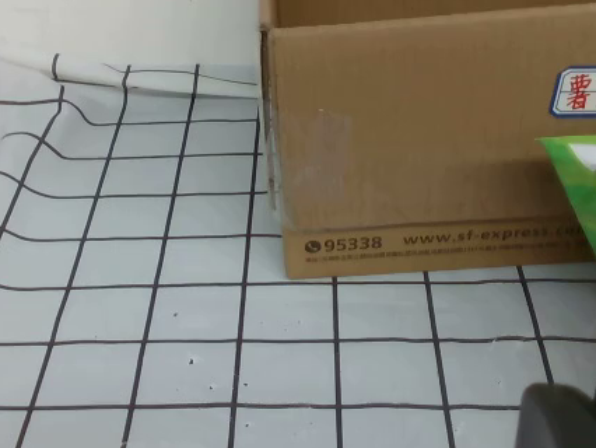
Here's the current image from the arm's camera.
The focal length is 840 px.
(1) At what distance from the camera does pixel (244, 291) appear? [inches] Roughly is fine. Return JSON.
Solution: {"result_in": 18}
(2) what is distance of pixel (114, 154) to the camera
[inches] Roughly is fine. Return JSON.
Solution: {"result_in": 22}
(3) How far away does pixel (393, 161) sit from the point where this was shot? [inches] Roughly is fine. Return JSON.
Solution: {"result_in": 16}
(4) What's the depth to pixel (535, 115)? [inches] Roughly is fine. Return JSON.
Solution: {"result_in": 15}
